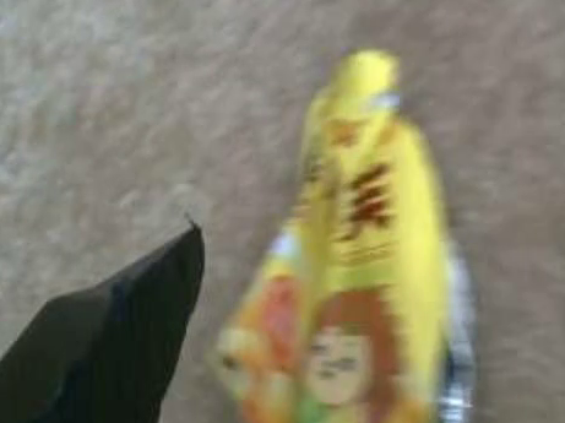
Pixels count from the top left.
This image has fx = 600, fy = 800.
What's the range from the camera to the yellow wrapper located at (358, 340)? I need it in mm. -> about 167 millimetres
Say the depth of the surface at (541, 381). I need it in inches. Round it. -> about 7 inches
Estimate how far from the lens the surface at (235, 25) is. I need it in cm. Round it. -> about 25 centimetres
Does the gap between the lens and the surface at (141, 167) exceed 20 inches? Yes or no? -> no
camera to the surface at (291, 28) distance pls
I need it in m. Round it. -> about 0.24 metres
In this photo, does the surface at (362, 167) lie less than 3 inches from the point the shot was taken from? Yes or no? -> no
